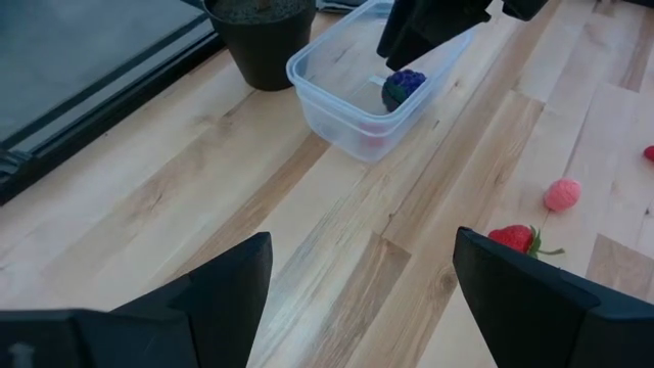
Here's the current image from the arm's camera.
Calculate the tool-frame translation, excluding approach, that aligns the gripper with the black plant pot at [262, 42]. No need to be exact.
Left by 8 cm / up by 8 cm.

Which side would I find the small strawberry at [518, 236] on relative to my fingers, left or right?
Right.

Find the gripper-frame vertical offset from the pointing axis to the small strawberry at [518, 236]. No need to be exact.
Down by 8 cm.

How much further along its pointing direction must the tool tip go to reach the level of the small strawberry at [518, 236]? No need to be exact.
15 cm.

